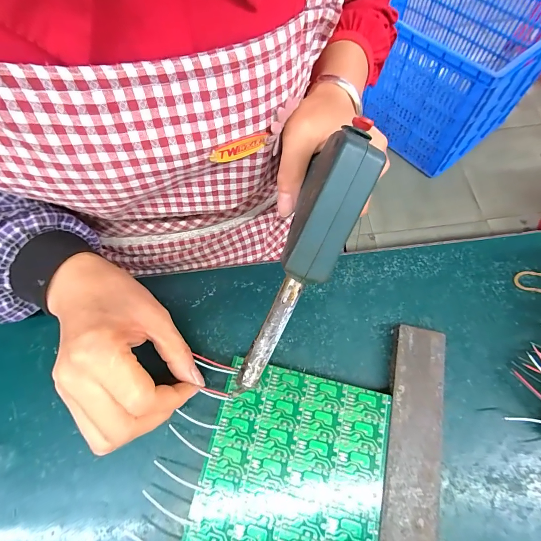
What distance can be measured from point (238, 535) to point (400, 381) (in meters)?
0.146

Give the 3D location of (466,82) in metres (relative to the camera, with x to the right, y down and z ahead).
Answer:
(0.566, -0.542, 0.843)

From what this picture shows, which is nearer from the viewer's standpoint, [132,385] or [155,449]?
[132,385]

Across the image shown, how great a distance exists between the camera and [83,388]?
186 millimetres

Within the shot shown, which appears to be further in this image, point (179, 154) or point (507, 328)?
point (507, 328)

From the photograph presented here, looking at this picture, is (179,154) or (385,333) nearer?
(179,154)

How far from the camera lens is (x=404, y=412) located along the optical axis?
0.218 metres

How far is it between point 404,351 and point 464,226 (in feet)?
3.506

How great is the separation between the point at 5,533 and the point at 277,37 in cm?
36.7

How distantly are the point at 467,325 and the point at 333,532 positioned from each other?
18.0 cm

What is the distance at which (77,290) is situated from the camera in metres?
0.215

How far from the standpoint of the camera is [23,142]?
0.526ft

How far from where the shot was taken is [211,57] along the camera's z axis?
158mm

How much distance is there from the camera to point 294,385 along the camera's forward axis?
0.231 metres

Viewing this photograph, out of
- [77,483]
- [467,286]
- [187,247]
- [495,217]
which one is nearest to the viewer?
[77,483]

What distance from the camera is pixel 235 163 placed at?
227 millimetres

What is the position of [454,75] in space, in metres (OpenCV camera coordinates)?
(0.539, -0.571, 0.856)

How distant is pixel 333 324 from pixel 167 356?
133 millimetres

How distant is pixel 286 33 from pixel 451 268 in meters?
0.227

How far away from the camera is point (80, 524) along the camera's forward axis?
0.221m

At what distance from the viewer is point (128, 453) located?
23.5 centimetres

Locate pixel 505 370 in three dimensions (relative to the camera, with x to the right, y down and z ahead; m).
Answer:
(0.182, 0.077, 0.235)

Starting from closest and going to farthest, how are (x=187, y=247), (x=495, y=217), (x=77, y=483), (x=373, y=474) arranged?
(x=373, y=474) → (x=77, y=483) → (x=187, y=247) → (x=495, y=217)
